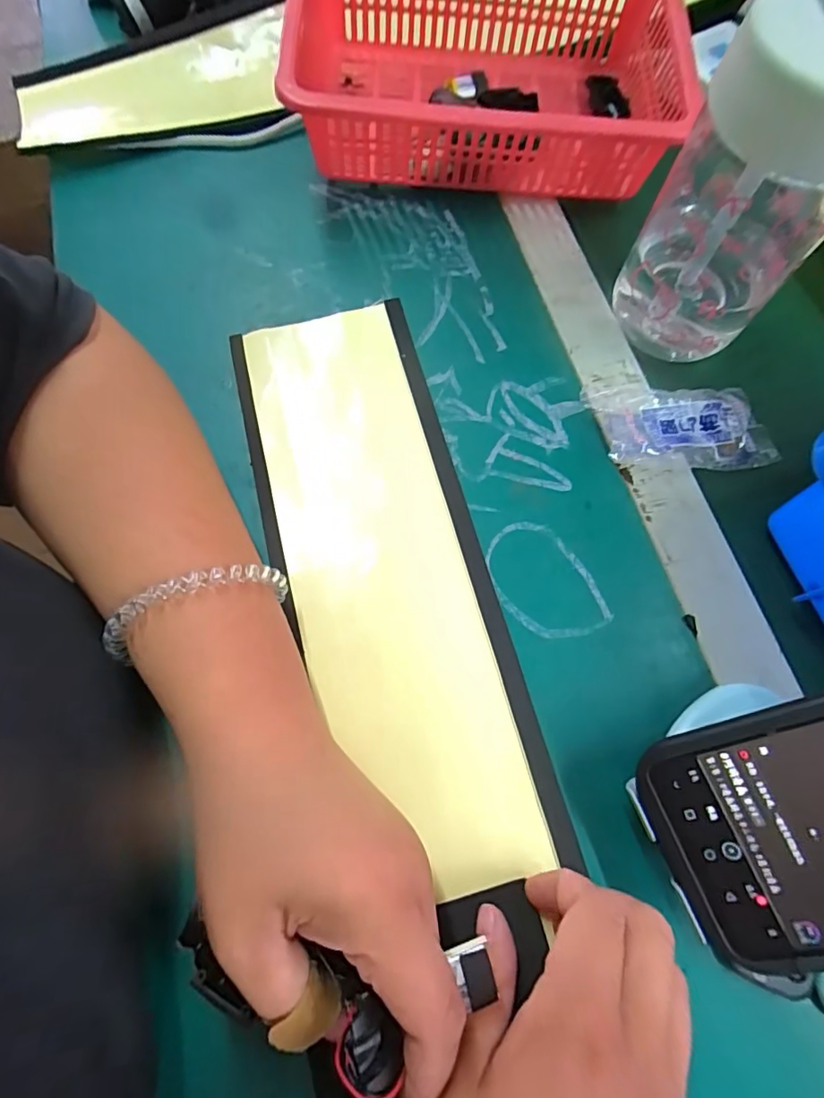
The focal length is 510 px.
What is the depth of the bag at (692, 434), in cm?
29.2
